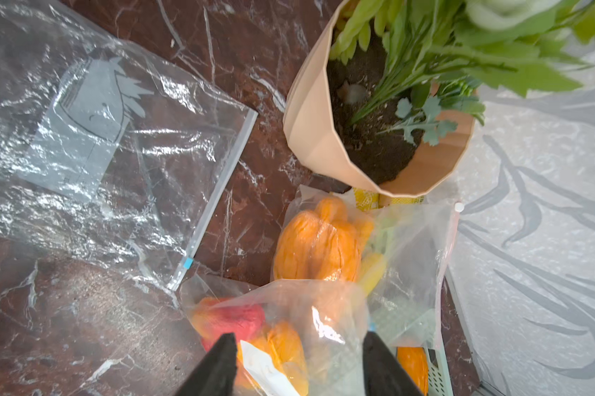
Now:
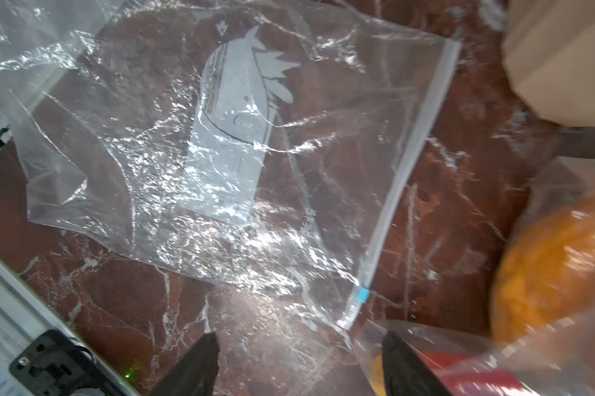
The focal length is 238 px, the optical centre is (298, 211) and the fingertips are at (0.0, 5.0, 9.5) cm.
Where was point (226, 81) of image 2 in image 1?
[87, 87]
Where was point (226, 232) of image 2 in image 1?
[68, 206]
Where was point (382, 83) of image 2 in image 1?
[212, 122]
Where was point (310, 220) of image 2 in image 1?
[151, 205]
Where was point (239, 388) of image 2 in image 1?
[62, 350]
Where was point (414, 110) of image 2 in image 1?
[232, 143]
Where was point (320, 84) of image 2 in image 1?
[167, 111]
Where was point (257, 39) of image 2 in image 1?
[120, 66]
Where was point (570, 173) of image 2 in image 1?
[301, 194]
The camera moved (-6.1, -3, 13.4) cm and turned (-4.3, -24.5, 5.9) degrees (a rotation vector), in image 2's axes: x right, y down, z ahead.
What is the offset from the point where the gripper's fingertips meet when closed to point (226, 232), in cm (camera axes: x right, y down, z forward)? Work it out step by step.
In image 1: (68, 206)
Lens distortion: small
With the camera's turn undone = (68, 206) rotated by (4.3, 24.5, -5.9) degrees = (213, 205)
Parallax in y = 205 - 232 = -27 px
Pixels from centre = 205 - 211 = -6 px
Depth = (focal length * move down - pixels from centre * move ahead) / parallax = (238 * (-3) - (-6) * 13.4) / (-27) = (-714 - (-80.4)) / (-27) = -633.6 / (-27) = 23.5 cm
Right of the camera = (x - centre x) * depth / focal length = (226 - 298) * 23.5 / 238 = -7.1 cm
Down from the camera = (y - centre y) * depth / focal length = (232 - 211) * 23.5 / 238 = 2.1 cm
From the fingertips = (right, down, depth) - fingertips = (-7.1, 2.1, 23.5) - (0.0, 5.0, 9.5) = (-7.1, -2.9, 14.0) cm
Would the fingertips close on that exact spot? no
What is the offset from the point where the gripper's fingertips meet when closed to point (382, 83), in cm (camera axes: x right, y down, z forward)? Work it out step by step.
In image 1: (212, 122)
Lens distortion: small
With the camera's turn undone = (212, 122) rotated by (4.3, 24.5, -5.9) degrees = (307, 111)
Parallax in x = 307 - 382 = -75 px
Pixels from centre = 307 - 298 = 9 px
Depth = (focal length * move right - pixels from centre * move ahead) / parallax = (238 * (-6.1) - 9 * 13.4) / (-75) = (-1451.8 - 120.6) / (-75) = -1572.4 / (-75) = 21.0 cm
Right of the camera ~ 7.4 cm
Down from the camera ~ -10.6 cm
From the fingertips = (right, down, depth) - fingertips = (7.4, -10.6, 21.0) - (0.0, 5.0, 9.5) = (7.4, -15.6, 11.5) cm
Would the fingertips close on that exact spot? no
